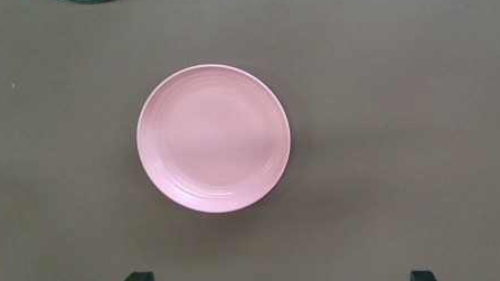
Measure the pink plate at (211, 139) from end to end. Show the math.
Physical size ≈ 19.9 cm
Edge pixels: (137, 138), (290, 138)
Apparent size = 290 - 137 = 153 px
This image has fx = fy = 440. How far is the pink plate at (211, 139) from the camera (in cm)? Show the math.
Depth = focal length × physical size / apparent size = 440 × 19.9 / 153 = 57.2 cm
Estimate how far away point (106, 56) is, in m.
0.560
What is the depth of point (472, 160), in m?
0.612
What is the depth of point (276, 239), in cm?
61.9
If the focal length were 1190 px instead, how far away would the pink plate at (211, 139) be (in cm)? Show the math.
Depth = focal length × physical size / apparent size = 1190 × 19.9 / 153 = 154.8 cm
